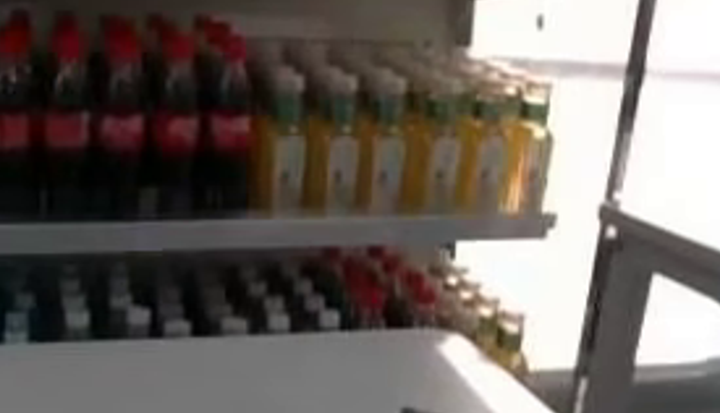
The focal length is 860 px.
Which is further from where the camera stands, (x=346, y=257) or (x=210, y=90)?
(x=346, y=257)

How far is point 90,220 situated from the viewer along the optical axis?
1073 millimetres

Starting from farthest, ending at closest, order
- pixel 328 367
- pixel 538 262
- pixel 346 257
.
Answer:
1. pixel 538 262
2. pixel 346 257
3. pixel 328 367

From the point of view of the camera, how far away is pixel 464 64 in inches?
53.97

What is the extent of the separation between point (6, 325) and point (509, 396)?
773 mm

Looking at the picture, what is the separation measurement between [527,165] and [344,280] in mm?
316

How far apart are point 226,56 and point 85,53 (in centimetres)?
18.3

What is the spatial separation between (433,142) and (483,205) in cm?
13.1

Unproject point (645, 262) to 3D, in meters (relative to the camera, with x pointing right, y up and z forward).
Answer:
(0.334, -0.069, 1.096)

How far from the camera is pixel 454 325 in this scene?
1.297 metres

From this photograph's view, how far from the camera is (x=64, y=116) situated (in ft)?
3.456

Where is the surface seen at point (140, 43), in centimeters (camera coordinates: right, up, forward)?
(-29.3, 21.7, 111.6)

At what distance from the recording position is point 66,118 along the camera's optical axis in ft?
3.457

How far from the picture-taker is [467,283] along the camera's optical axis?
1429 millimetres

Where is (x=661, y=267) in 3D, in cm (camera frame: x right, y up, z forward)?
(34.3, -7.3, 106.7)

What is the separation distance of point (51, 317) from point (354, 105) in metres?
0.517

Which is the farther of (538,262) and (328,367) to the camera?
(538,262)

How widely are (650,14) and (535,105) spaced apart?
7.40 inches

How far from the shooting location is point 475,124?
1.259m

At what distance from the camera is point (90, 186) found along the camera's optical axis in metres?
1.099

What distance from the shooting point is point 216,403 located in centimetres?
51.5

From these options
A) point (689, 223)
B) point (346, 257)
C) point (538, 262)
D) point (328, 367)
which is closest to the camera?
point (328, 367)
